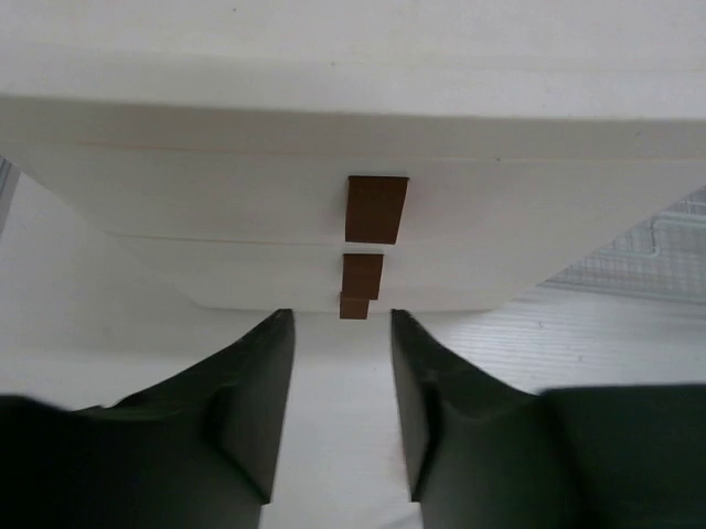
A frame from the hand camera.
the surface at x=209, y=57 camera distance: 112 mm.
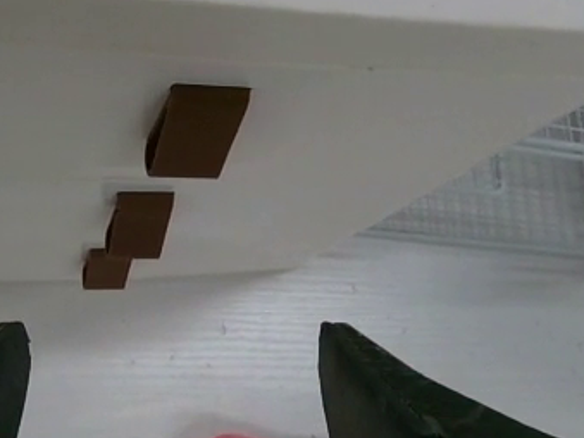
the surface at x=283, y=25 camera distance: 144 mm.
